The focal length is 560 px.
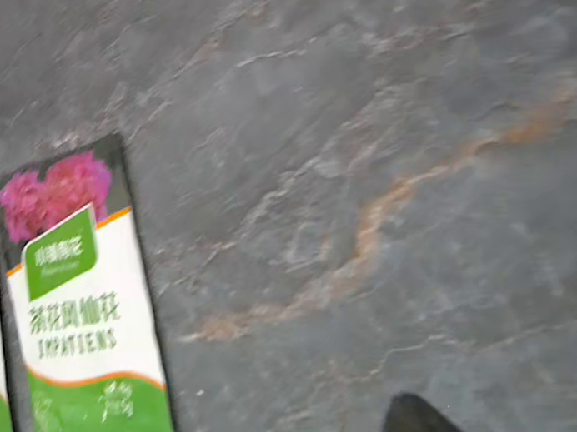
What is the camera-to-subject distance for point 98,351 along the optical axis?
0.288 m

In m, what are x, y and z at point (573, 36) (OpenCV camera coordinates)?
(0.084, -0.054, 0.199)

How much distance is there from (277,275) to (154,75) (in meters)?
0.106

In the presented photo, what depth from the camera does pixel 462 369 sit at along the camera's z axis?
0.221 metres

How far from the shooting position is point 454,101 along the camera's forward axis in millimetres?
214

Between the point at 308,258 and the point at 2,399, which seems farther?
the point at 2,399

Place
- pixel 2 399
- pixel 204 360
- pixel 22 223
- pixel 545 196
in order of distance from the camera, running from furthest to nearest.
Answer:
pixel 2 399 > pixel 22 223 > pixel 204 360 > pixel 545 196

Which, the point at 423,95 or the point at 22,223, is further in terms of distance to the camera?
the point at 22,223

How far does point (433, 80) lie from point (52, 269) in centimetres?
21.0

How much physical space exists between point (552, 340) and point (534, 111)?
6.5 cm

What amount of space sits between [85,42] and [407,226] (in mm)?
185

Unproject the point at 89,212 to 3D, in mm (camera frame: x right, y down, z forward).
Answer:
(-104, 0, 285)

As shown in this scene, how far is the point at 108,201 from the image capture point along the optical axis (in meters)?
0.278

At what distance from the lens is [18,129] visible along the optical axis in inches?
12.36

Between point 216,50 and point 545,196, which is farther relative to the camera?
point 216,50

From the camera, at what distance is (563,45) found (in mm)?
200

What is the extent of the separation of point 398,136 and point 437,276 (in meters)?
0.046

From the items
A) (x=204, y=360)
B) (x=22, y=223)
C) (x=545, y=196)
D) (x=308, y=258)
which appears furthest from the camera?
(x=22, y=223)

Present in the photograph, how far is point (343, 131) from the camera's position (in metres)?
0.230

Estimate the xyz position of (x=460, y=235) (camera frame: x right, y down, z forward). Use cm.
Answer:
(5.3, 0.4, 21.7)

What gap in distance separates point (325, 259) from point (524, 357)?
0.215ft

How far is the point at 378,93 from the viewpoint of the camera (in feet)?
0.735

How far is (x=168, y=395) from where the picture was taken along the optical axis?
0.273m
